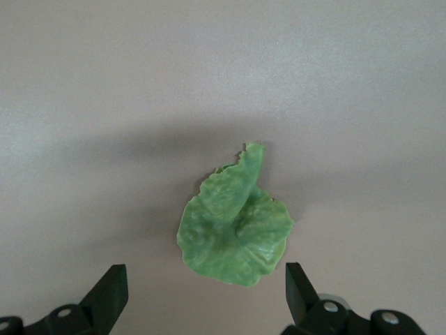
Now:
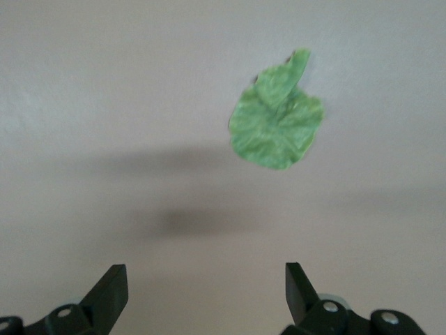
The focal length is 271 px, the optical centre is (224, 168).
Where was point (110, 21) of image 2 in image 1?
[8, 135]
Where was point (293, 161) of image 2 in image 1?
[263, 274]
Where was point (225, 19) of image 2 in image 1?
[150, 117]
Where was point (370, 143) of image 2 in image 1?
[357, 244]
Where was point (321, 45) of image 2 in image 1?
[279, 135]
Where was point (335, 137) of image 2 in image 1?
[312, 241]
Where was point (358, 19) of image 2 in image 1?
[323, 98]
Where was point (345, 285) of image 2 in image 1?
out of view
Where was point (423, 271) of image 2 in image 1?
out of view
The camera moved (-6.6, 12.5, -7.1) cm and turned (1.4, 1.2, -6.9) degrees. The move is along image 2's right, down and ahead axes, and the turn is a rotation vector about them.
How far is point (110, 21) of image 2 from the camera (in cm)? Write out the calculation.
Match in image 1: (8, 135)
Lens distortion: small
Corrected for the turn = (8, 135) rotated by (-1.4, -1.2, 6.9) degrees = (5, 115)
Disparity in x = 5 - 110 = -105 px
Pixels from centre = 5 - 224 = -219 px
Depth = (focal length * move right - pixels from centre * move ahead) / disparity = (271 * (-6.6) - (-219) * (-7.1)) / (-105) = (-1788.6 - 1554.9) / (-105) = -3343.5 / (-105) = 31.8 cm
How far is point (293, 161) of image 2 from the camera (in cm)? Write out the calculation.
Match in image 1: (263, 274)
Lens distortion: small
Corrected for the turn = (263, 274) rotated by (-1.4, -1.2, 6.9) degrees = (244, 285)
Disparity in y = 285 - 161 = 124 px
Pixels from centre = 285 - 168 = 117 px
Depth = (focal length * move down - pixels from centre * move ahead) / disparity = (271 * 12.5 - 117 * (-7.1)) / 124 = (3387.5 - (-830.7)) / 124 = 4218.2 / 124 = 34.0 cm
